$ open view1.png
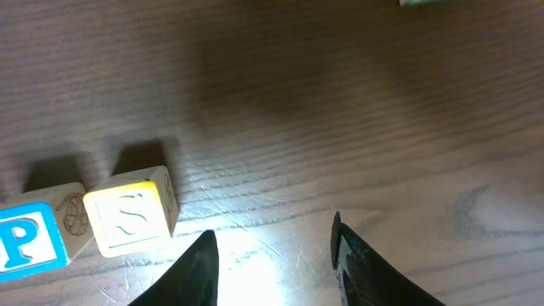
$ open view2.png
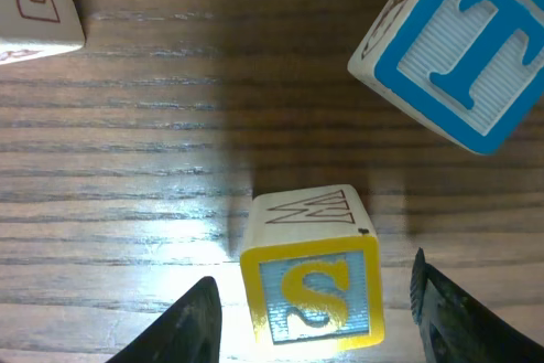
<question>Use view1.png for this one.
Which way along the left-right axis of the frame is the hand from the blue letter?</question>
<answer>Right</answer>
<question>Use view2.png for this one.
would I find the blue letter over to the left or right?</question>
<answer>Right</answer>
